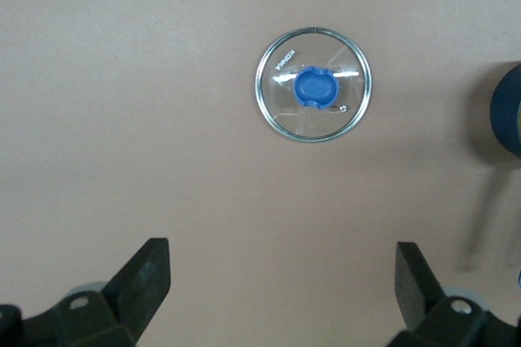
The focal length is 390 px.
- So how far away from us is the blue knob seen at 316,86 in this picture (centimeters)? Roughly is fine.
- Looks like 53 cm.
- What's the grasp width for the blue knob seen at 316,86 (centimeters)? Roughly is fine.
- I'd say 6 cm.
